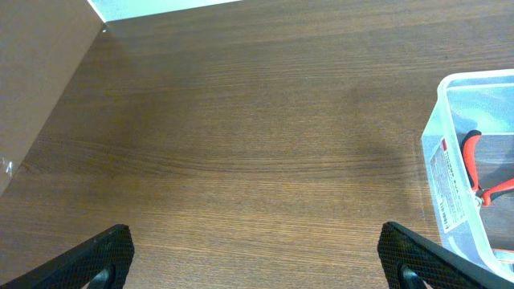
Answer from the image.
Centering the tool tip on the pliers calls for a sideways translation of 24.3 cm to the right.
